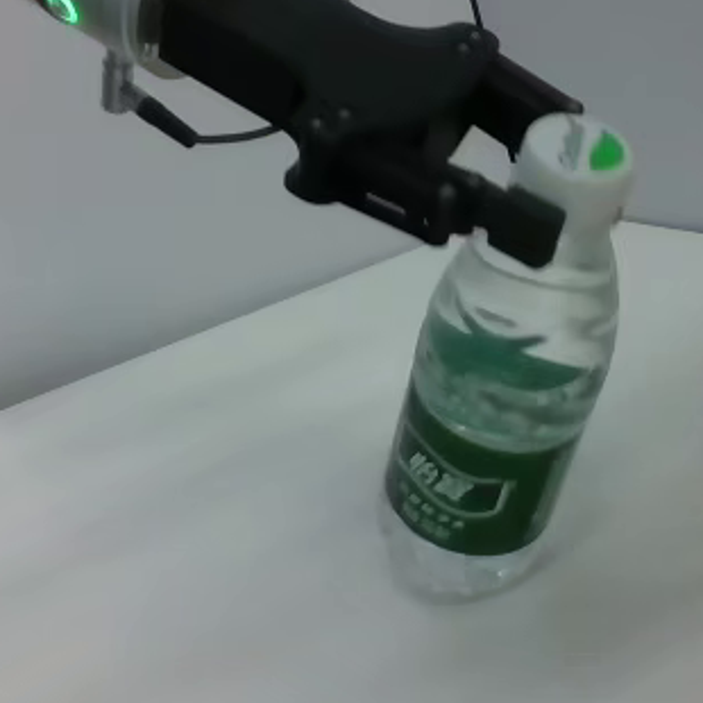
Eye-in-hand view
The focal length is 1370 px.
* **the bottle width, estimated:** 6.1 cm
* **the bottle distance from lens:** 43.3 cm
